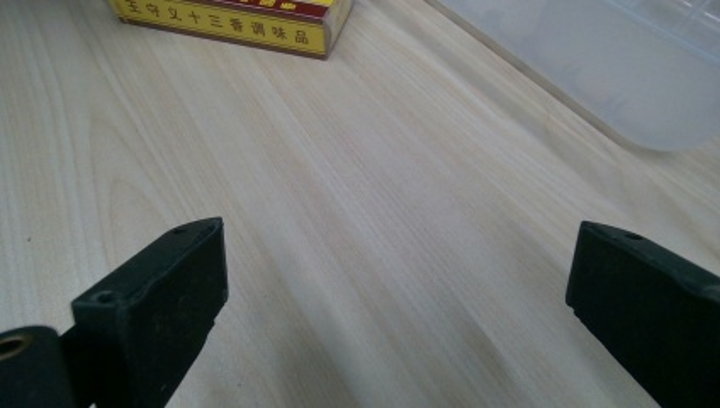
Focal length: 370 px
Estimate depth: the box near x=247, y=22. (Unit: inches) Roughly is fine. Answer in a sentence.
The box near x=247, y=22 appears at a camera distance of 7 inches.
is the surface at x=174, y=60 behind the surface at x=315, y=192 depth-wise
yes
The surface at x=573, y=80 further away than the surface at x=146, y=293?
yes
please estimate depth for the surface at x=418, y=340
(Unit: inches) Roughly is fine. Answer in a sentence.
The distance from the camera to the surface at x=418, y=340 is 5 inches.
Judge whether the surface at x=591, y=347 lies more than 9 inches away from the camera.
no
